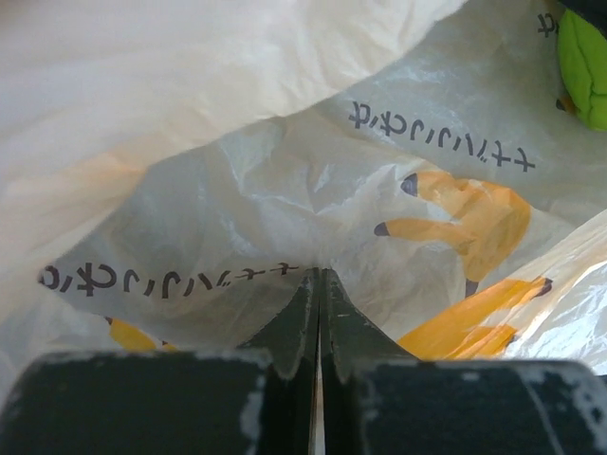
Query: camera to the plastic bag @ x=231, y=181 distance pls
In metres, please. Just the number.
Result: 0.146
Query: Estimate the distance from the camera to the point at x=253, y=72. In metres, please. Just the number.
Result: 0.144
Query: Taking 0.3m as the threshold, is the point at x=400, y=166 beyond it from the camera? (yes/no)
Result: No.
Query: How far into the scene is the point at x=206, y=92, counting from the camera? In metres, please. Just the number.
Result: 0.141
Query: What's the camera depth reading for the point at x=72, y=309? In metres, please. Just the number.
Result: 0.138
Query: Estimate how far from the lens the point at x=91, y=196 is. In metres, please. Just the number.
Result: 0.140
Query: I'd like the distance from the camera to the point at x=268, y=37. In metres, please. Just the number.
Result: 0.142
